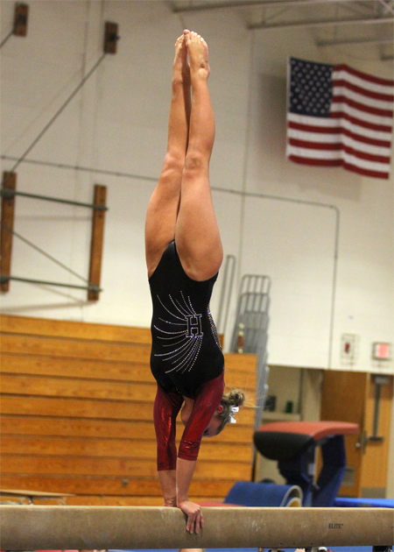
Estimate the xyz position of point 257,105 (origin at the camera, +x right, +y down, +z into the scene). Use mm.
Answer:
(878, -2458, 19727)

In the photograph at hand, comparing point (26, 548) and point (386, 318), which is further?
point (386, 318)

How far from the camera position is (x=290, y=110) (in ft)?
62.9

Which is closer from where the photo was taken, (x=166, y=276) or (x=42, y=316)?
(x=166, y=276)

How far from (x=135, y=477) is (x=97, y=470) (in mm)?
590

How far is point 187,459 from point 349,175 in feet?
51.8

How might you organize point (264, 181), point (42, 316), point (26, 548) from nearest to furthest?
point (26, 548) → point (42, 316) → point (264, 181)

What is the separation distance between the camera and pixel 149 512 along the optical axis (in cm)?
533

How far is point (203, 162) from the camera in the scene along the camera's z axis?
6.21 meters

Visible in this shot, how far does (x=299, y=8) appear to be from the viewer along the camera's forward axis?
20311 mm

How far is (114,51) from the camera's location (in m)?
17.7

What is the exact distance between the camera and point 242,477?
57.2 feet

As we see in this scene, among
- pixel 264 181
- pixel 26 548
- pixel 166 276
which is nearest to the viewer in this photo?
pixel 26 548

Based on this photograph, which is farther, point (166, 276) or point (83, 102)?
point (83, 102)

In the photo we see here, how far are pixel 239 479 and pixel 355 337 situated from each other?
13.7ft

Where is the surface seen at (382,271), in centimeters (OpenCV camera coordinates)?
(289, -8, 2131)

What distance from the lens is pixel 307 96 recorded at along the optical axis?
19342mm

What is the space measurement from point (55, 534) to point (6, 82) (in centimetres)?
1210

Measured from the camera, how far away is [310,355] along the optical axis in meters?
20.1

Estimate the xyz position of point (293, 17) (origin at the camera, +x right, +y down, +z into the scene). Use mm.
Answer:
(1437, -3842, 20296)

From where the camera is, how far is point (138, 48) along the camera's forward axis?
18080 millimetres

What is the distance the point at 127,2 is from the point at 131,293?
3830 millimetres

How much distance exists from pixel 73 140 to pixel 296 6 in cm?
485
